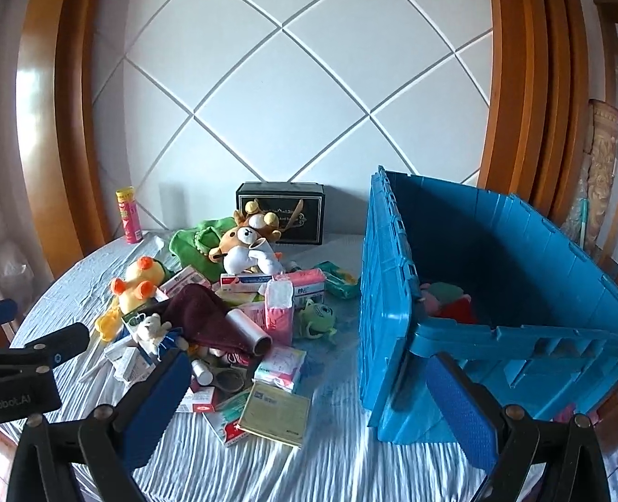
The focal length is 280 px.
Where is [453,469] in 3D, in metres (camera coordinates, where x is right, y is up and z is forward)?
(0.230, -0.338, 0.304)

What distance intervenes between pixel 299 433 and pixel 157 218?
0.97 m

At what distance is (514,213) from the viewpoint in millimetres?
588

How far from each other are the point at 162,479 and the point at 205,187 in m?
0.90

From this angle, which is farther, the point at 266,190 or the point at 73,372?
the point at 266,190

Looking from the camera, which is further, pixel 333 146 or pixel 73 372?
pixel 333 146

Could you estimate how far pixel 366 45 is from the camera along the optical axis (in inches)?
28.75

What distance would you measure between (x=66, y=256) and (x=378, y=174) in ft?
4.11

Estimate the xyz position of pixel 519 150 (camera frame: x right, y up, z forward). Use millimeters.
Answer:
(741, 372, 753)

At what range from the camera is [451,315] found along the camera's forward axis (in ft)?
1.71

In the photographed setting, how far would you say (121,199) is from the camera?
0.82m

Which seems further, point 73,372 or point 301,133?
point 301,133

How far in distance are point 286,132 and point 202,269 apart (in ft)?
1.70

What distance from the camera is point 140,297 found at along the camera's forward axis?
0.55 m

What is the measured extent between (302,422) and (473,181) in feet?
3.31

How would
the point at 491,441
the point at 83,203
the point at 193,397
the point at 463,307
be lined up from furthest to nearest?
1. the point at 83,203
2. the point at 463,307
3. the point at 193,397
4. the point at 491,441

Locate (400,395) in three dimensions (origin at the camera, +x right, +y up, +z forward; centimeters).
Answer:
(10.1, -15.7, 27.0)

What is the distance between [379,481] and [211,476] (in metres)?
0.25

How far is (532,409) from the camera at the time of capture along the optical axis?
0.25 m

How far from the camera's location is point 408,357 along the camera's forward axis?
0.22 metres

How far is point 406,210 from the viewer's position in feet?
2.32

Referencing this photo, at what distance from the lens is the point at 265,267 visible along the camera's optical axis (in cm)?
61.6

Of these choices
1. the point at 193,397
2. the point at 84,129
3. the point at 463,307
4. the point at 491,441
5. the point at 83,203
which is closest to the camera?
the point at 491,441
